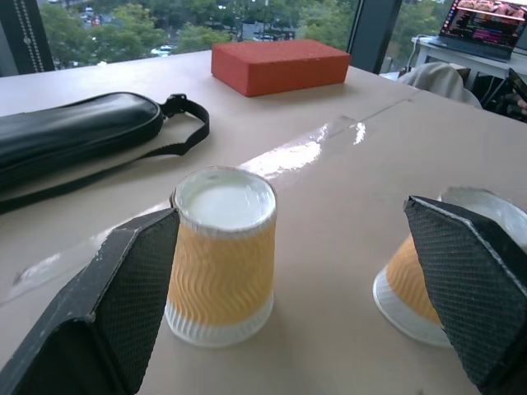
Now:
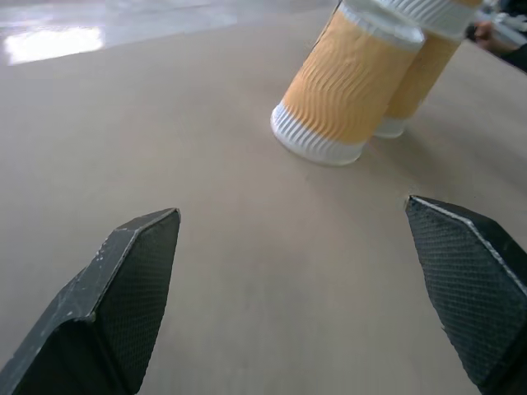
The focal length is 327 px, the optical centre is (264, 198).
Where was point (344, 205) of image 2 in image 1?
out of view
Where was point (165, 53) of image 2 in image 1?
hidden
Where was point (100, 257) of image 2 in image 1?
on the gripper
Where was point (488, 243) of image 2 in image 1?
on the gripper
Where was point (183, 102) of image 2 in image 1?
[204, 358]
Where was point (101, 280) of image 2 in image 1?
on the gripper
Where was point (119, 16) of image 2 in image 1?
hidden
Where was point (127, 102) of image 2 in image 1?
hidden
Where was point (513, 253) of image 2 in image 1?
on the gripper
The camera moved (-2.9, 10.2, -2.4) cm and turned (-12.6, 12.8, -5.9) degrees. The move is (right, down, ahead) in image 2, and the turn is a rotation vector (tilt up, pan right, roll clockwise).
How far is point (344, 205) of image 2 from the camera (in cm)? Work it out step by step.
Same point in image 1: out of view, so can't triangulate
Depth by eye: about 18.9 cm
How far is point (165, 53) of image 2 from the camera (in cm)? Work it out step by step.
Same point in image 1: hidden, so can't triangulate
Depth by eye: about 23.2 cm
